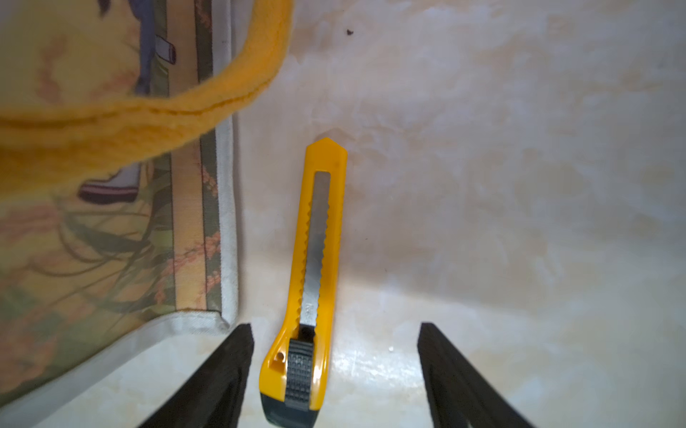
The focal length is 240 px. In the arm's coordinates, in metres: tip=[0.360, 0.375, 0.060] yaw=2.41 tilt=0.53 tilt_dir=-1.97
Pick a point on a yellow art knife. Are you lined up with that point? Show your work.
Yellow art knife: pixel (319, 259)
Going straight down, the gripper lands at: (350, 302)
Error right in the image ≈ -0.016 m
Error up in the image ≈ 0.024 m
Image right, in the arm's axes = (cos(yaw), sin(yaw)) = (cos(2.41), sin(2.41)) = (-0.744, 0.668)
Image up, in the arm's axes = (-sin(yaw), cos(yaw)) = (-0.668, -0.744)
Move = error right × image right + error up × image up = -0.016 × (-0.744, 0.668) + 0.024 × (-0.668, -0.744) = (-0.004, -0.029) m
Target = tip + move = (0.360, 0.375) + (-0.004, -0.029) = (0.356, 0.346) m
Distance to move = √((-0.004)² + (-0.029)²) = 0.029 m
Lined up (within 0.02 m)? 0.029 ≥ 0.02, so no
